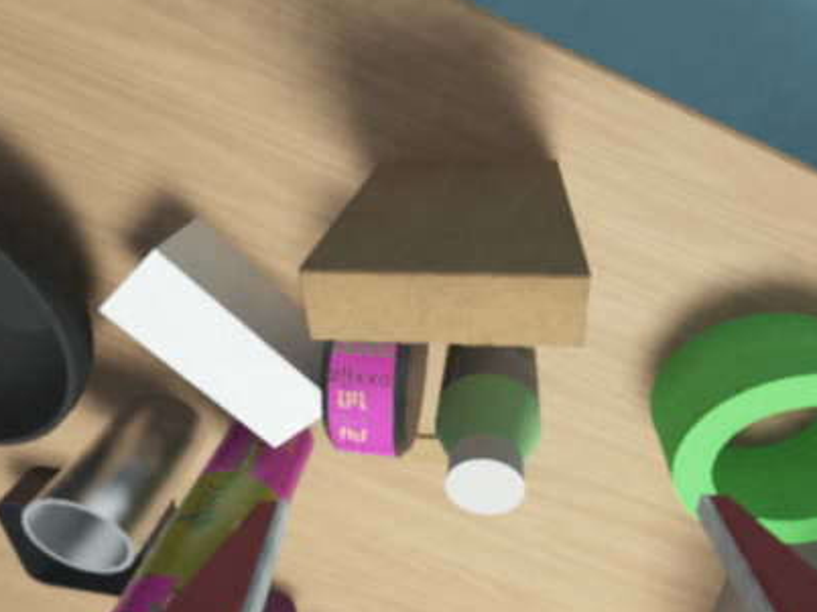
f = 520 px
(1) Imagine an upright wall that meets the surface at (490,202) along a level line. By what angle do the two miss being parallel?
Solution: Roughly 0°
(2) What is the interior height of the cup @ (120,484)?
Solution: Roughly 3.2 inches
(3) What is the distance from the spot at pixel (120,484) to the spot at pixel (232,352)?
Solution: Roughly 4.0 inches
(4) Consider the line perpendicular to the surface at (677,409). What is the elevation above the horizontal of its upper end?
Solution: Roughly 0°
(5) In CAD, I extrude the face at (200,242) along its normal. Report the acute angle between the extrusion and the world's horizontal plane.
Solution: Roughly 0°
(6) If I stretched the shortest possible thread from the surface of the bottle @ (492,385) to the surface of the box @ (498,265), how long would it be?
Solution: Roughly 2.0 inches
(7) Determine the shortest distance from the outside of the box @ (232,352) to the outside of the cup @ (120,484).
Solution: Roughly 2.5 inches
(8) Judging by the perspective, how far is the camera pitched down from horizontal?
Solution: Roughly 57°
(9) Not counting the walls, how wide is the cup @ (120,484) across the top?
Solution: Roughly 2.1 inches
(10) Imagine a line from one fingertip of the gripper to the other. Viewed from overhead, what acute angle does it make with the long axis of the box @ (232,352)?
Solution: Roughly 49°
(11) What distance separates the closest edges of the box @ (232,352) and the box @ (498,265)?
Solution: Roughly 3.0 inches
